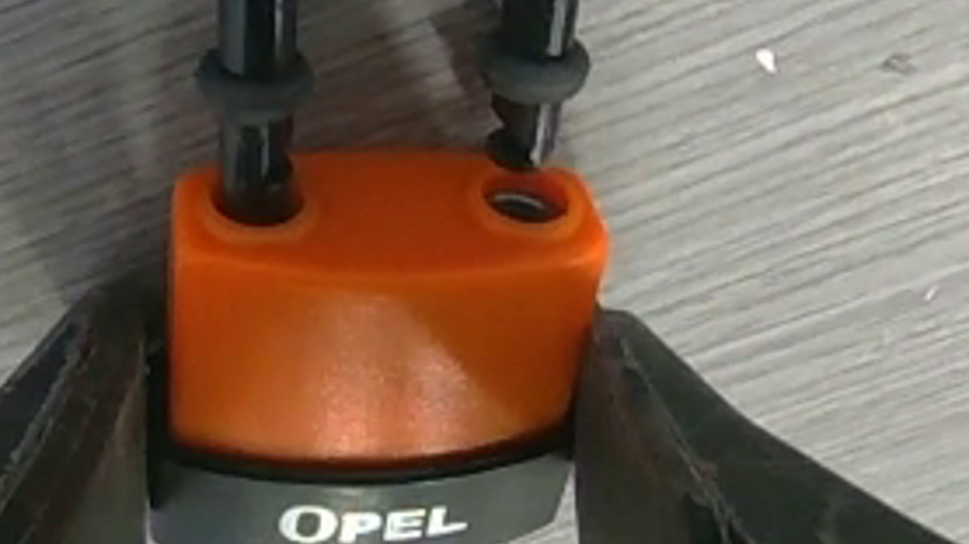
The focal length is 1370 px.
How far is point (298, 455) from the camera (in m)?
0.13
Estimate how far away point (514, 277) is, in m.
0.13
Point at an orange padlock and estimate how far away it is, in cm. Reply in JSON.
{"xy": [378, 326], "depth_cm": 12.8}
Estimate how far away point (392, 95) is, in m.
0.14
